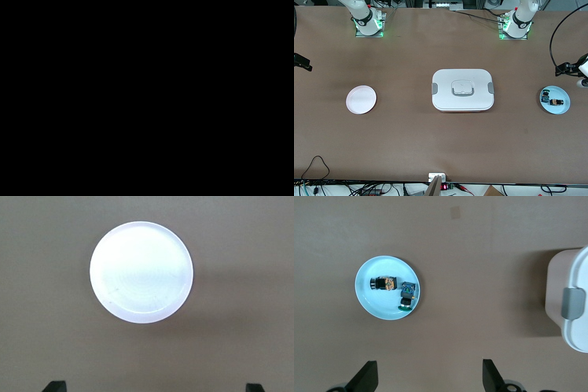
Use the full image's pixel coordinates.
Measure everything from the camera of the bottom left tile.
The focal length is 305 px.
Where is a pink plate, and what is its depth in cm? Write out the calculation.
Location: (141, 272)
Edge pixels: (90, 272), (192, 272)
Apparent span = 192 - 90 = 102 px
Actual span ≈ 18.5 cm
Depth = focal length · actual span / apparent span = 305 · 18.5 / 102 = 55.3 cm
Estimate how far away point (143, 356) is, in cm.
58.3
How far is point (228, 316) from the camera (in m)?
0.568
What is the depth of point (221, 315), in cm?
56.8
